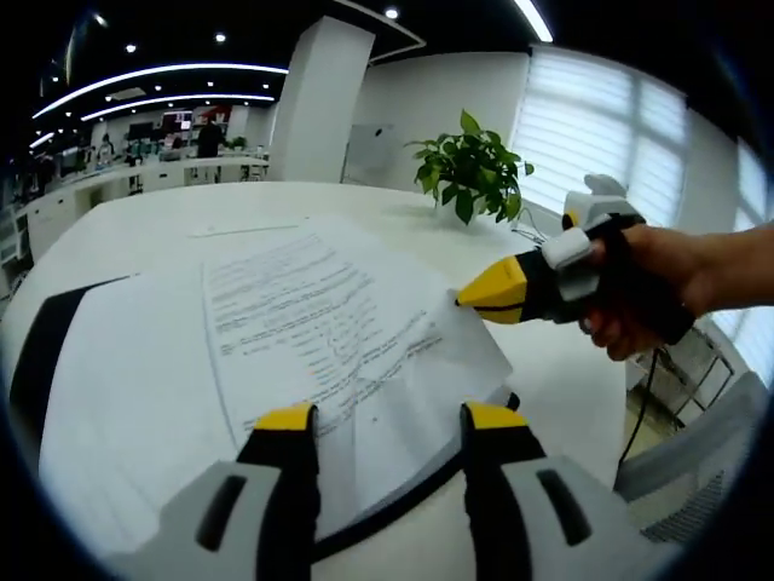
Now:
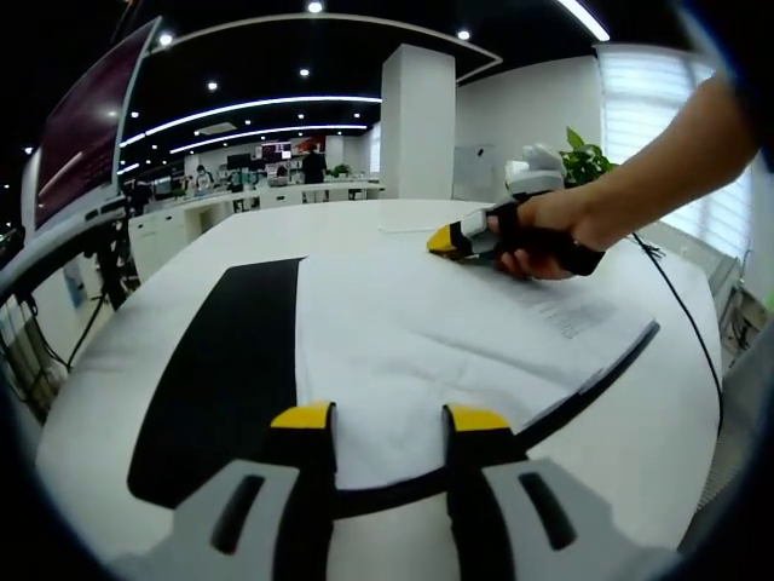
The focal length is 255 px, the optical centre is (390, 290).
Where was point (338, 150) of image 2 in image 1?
[241, 121]
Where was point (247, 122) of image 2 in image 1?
[157, 88]
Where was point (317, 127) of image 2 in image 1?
[225, 96]
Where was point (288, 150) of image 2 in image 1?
[188, 120]
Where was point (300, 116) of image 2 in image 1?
[209, 84]
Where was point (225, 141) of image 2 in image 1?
[134, 107]
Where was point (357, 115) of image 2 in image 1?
[266, 86]
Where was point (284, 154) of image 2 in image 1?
[184, 124]
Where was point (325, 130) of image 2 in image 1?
[233, 99]
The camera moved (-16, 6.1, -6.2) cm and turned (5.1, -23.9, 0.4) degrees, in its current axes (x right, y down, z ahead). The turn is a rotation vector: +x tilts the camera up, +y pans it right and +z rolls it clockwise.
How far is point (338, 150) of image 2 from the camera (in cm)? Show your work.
Same point in image 1: (241, 121)
Lens distortion: too large to triangulate
Estimated depth ≈ 612.7 cm
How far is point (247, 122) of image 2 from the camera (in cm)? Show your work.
Same point in image 1: (157, 88)
Lens distortion: too large to triangulate
Estimated depth ≈ 455.8 cm
